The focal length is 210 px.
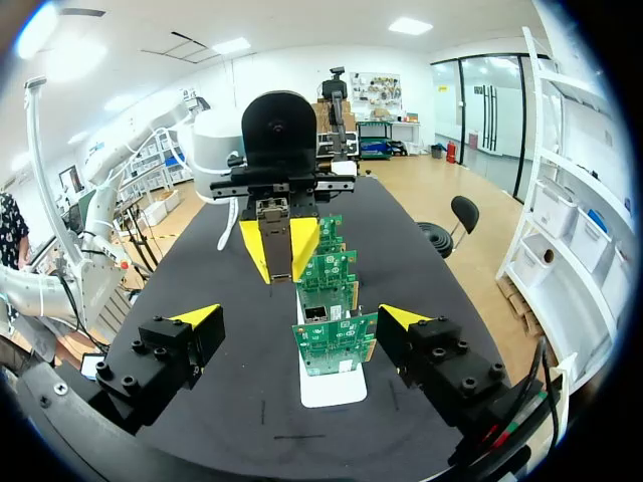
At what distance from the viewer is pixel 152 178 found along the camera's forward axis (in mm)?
3978

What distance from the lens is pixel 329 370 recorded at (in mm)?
198

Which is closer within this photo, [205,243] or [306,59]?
[205,243]

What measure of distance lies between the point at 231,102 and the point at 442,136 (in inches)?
180.69

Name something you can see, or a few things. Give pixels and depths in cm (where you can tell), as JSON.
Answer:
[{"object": "held module", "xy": [277, 227]}, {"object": "silver network port", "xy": [313, 312], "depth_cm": 14.5}]

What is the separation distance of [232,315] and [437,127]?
5259 millimetres

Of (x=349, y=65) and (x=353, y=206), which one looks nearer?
(x=353, y=206)

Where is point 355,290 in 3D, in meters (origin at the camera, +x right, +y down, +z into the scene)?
(0.055, 0.065, 0.236)

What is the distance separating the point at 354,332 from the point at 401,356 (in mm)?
87

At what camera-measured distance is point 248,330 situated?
300mm

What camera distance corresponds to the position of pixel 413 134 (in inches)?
150.42

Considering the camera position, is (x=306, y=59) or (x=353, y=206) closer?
(x=353, y=206)

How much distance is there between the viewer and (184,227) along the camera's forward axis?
91.76 inches

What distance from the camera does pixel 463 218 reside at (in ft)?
2.989

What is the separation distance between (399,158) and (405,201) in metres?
1.957

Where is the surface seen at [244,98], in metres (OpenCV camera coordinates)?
(-1.271, -2.725, 3.500)

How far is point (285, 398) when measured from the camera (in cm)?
20.5

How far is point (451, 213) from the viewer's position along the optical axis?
1.869 m
